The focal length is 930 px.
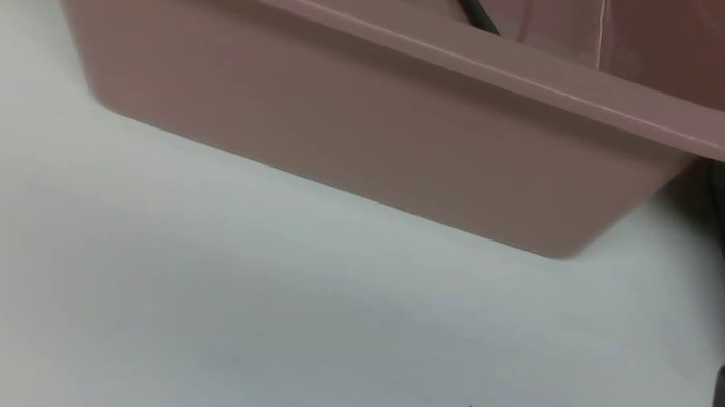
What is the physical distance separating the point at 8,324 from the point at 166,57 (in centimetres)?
8.0

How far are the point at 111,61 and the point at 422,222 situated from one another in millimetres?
103

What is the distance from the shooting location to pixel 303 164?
28.6 cm

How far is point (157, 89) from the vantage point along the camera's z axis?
271 mm

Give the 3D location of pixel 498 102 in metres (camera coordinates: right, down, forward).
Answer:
(0.034, -0.026, 0.232)

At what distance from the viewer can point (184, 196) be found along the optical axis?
0.911 feet

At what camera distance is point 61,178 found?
27.2 cm

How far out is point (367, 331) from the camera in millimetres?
260

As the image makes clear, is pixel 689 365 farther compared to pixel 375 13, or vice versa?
pixel 689 365

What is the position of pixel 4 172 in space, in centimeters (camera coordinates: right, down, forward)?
(-9.9, -0.9, 26.9)

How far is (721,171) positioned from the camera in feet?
1.058

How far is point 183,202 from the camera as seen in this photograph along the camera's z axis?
0.276 meters

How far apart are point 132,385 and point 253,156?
0.277 feet

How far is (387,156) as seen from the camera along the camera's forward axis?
0.268m

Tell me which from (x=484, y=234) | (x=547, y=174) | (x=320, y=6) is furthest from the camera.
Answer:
(x=484, y=234)

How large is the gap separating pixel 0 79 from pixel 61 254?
0.230 ft

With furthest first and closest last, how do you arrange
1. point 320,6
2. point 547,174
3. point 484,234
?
point 484,234 > point 547,174 > point 320,6

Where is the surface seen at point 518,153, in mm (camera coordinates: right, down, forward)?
(42, -14, 249)

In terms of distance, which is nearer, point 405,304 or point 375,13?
point 375,13

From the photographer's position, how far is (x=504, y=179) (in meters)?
0.262

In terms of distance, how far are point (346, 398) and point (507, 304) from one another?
0.063 metres

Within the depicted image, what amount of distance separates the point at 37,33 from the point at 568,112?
0.586 ft

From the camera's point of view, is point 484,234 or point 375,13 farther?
point 484,234
